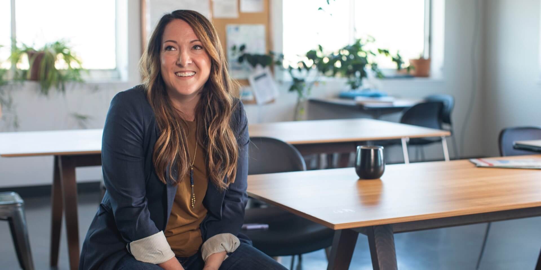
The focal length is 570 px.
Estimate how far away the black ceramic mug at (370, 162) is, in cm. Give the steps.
Endpoints: (369, 145), (369, 179)
Real size: about 11.2 cm
Size in the image = 179 - 145 = 34 px
Depth = focal length * real size / size in the image = 570 * 11.2 / 34 = 187.8 cm
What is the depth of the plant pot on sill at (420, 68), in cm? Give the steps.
Endpoints: (410, 63), (430, 63)
Real size: about 21.8 cm
Size in the image = 430 - 410 = 20 px
Depth = focal length * real size / size in the image = 570 * 21.8 / 20 = 621.3 cm
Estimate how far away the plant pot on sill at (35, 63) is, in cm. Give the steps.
Endpoints: (35, 50), (33, 81)
Real size: about 24.6 cm
Size in the image = sqrt((35 - 33)^2 + (81 - 50)^2) = 31 px
Depth = focal length * real size / size in the image = 570 * 24.6 / 31 = 452.3 cm
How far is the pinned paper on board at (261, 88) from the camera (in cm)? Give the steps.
Endpoints: (258, 68), (270, 102)
Real size: about 33.8 cm
Size in the image = sqrt((270 - 258)^2 + (102 - 68)^2) = 36 px
Depth = focal length * real size / size in the image = 570 * 33.8 / 36 = 535.2 cm
